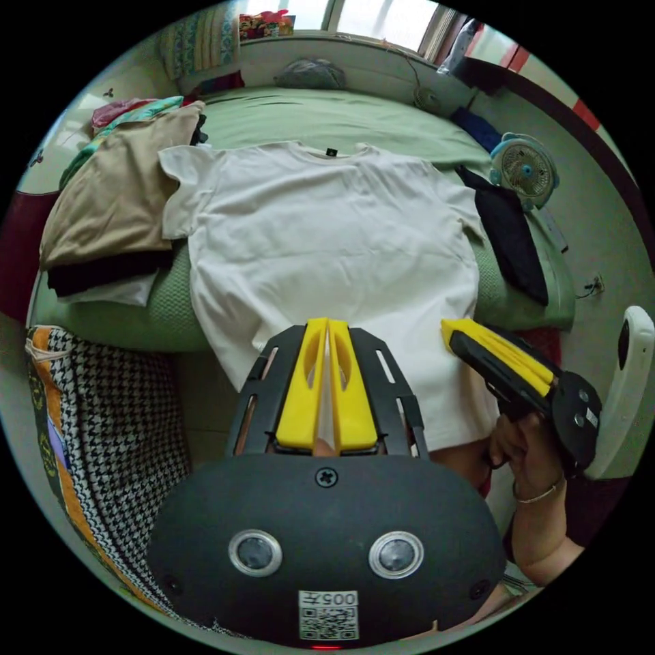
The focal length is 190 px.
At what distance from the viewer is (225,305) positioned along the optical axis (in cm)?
21.5

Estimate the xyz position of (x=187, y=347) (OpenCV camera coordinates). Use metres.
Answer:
(-0.212, 0.024, 0.239)

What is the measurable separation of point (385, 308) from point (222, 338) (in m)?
0.220

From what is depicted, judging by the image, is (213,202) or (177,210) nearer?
(177,210)

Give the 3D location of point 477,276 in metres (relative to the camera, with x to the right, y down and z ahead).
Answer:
(0.254, -0.094, 0.262)

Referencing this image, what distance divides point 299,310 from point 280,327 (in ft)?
0.101

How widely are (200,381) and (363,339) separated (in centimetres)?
66.4

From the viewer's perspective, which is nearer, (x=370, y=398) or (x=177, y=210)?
(x=370, y=398)

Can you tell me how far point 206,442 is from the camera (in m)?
0.526

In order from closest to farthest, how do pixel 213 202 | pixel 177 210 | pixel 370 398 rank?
pixel 370 398 → pixel 177 210 → pixel 213 202

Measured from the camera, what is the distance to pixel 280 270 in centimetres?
22.9

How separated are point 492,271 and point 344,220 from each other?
288 millimetres

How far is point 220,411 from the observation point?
21.79 inches

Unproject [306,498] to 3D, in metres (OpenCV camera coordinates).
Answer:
(-0.006, 0.046, 0.041)

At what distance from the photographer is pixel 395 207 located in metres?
0.272

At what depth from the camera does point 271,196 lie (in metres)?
0.246

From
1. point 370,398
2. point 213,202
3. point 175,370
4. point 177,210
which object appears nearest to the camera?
point 370,398

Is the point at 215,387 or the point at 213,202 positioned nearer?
the point at 213,202

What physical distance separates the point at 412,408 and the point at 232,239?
11.03 inches

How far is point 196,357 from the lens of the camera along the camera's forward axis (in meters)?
0.568

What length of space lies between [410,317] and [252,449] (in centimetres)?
23.9

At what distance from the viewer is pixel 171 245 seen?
0.645ft

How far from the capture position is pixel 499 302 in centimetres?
27.7
